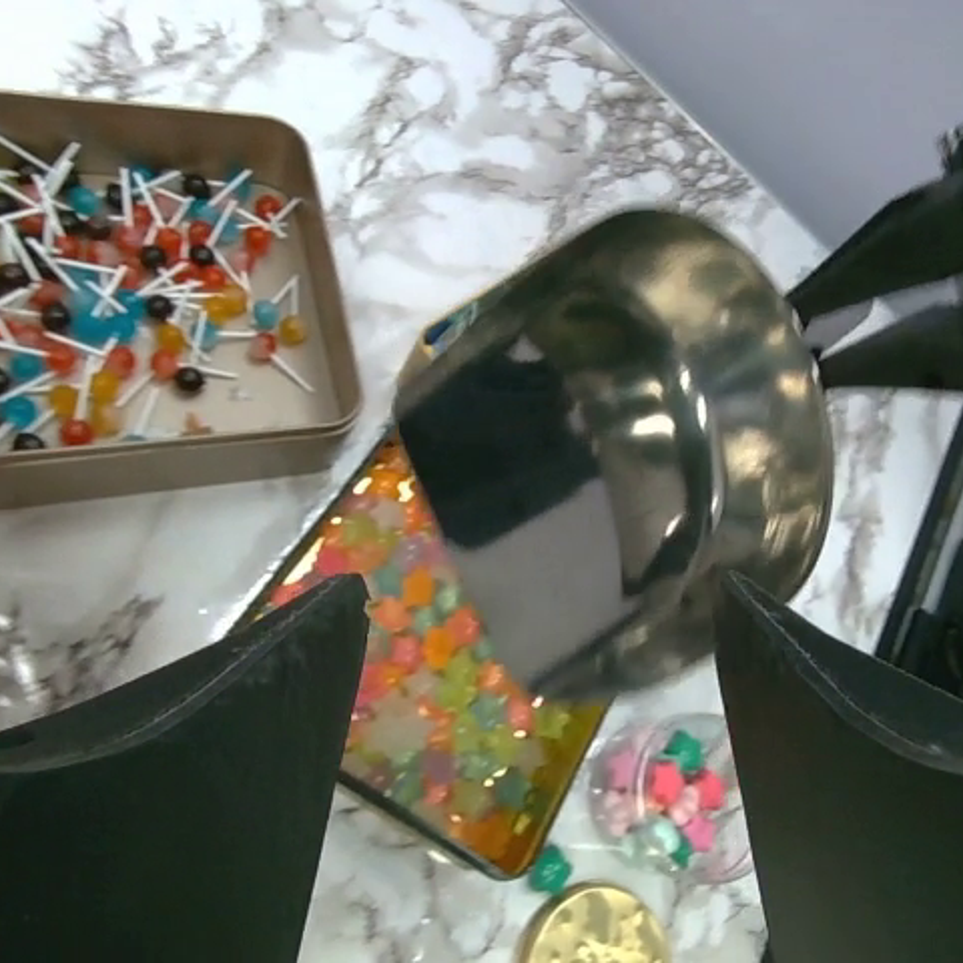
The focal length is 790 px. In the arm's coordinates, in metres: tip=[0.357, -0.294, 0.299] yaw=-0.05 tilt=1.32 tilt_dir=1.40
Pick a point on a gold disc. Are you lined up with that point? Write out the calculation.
Gold disc: pixel (596, 921)
Going straight down, the gripper lands at: (309, 741)
Gap right in the picture ≈ 0.151 m
Gap up in the picture ≈ -0.082 m
Picture right, in the arm's axes = (cos(yaw), sin(yaw)) = (cos(-0.05), sin(-0.05)) = (0.999, -0.050)
Picture up, in the arm's axes = (-sin(yaw), cos(yaw)) = (0.050, 0.999)
Move = gap right × picture right + gap up × picture up = 0.151 × (0.999, -0.050) + (-0.082) × (0.050, 0.999) = (0.147, -0.089) m
Goal = tip + move = (0.357, -0.294) + (0.147, -0.089) = (0.504, -0.383) m
Distance to move = √(0.147² + (-0.089)²) = 0.172 m
Lined up (within 0.02 m)? 0.172 ≥ 0.02, so no
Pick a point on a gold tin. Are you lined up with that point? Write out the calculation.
Gold tin: pixel (179, 139)
Going straight down, the gripper lands at: (309, 741)
Gap right in the picture ≈ -0.114 m
Gap up in the picture ≈ 0.297 m
Picture right, in the arm's axes = (cos(yaw), sin(yaw)) = (cos(-0.05), sin(-0.05)) = (0.999, -0.050)
Picture up, in the arm's axes = (-sin(yaw), cos(yaw)) = (0.050, 0.999)
Move = gap right × picture right + gap up × picture up = -0.114 × (0.999, -0.050) + 0.297 × (0.050, 0.999) = (-0.099, 0.302) m
Goal = tip + move = (0.357, -0.294) + (-0.099, 0.302) = (0.258, 0.008) m
Distance to move = √((-0.099)² + 0.302²) = 0.318 m
Lined up (within 0.02 m)? 0.318 ≥ 0.02, so no
